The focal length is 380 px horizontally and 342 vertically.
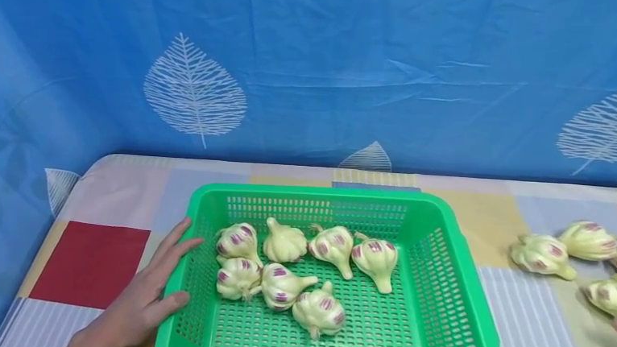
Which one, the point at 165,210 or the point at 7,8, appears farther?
the point at 165,210

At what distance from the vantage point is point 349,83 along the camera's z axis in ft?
1.832

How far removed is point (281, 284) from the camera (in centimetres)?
49.4

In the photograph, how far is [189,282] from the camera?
1.515 ft

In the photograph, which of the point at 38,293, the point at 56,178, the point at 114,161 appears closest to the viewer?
the point at 38,293

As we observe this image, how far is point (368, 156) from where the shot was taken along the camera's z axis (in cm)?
71.4

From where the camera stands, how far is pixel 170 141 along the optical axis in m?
0.666

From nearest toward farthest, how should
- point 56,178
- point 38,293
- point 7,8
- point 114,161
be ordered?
point 7,8, point 38,293, point 56,178, point 114,161

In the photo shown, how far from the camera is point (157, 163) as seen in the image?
677 mm

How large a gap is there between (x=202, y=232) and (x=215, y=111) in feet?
0.727

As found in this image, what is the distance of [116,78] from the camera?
540 millimetres

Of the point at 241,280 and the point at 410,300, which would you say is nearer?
the point at 241,280

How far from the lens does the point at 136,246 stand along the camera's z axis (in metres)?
0.568

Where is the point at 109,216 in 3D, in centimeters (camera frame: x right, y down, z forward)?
(-32.9, 8.2, 58.8)

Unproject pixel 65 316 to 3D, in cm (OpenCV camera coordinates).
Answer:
(-33.5, 22.4, 48.6)

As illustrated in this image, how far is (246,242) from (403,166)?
349 mm

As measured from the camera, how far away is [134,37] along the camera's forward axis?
1.539ft

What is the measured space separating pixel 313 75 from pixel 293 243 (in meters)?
0.263

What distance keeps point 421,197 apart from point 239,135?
1.013ft

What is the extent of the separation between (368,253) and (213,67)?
35.7 centimetres

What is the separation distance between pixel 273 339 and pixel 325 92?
0.387m

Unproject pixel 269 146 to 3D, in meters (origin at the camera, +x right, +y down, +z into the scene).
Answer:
(-0.070, -0.054, 0.689)

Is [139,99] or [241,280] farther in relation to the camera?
[139,99]
